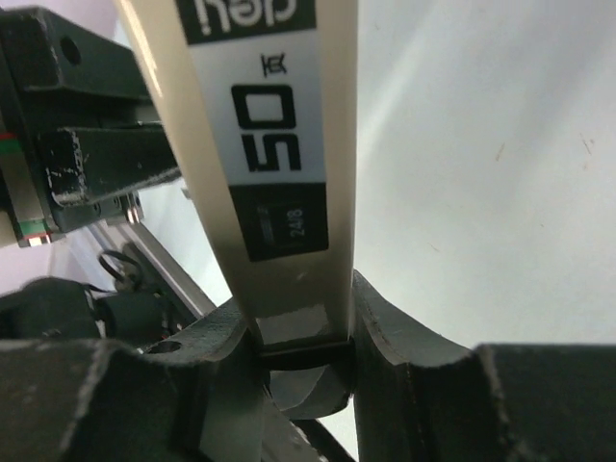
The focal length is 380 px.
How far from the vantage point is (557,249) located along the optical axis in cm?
19.0

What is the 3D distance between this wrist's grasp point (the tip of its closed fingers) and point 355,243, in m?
0.12

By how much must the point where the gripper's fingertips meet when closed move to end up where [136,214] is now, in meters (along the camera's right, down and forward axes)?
(-0.086, -0.027, 0.036)

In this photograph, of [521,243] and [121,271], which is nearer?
[521,243]

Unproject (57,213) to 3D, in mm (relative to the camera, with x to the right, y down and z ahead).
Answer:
(-80, -7, 117)

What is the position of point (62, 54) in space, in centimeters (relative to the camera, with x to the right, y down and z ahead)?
(-7.8, -5.6, 11.6)

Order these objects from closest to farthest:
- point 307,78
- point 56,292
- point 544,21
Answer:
point 307,78
point 544,21
point 56,292

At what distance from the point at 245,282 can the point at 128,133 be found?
95 mm

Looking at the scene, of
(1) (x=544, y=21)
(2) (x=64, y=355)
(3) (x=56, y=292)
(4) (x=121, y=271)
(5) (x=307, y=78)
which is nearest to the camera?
(2) (x=64, y=355)

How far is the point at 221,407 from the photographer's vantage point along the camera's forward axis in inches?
2.67

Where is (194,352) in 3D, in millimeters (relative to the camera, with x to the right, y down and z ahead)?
(-22, 22, 70)

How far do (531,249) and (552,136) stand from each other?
0.06 meters

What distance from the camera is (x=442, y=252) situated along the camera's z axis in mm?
227

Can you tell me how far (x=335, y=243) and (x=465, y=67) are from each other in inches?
7.27

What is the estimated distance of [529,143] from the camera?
19.5 cm

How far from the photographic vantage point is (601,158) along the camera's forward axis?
17.7 centimetres

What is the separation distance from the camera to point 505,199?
0.668 ft

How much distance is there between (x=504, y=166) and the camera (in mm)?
203

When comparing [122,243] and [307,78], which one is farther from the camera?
[122,243]

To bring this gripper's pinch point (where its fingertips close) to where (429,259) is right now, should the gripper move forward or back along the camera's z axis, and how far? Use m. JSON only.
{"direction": "forward", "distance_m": 0.082}

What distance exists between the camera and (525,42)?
0.19 m

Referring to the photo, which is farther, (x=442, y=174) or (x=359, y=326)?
(x=442, y=174)

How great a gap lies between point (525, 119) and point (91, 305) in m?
0.38

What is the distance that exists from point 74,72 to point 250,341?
0.340 feet

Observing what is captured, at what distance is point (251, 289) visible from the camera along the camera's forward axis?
85 mm

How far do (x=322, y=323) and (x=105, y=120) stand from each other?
11.9 centimetres

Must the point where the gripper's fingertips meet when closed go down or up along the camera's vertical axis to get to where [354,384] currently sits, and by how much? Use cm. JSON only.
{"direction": "down", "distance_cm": 3.1}
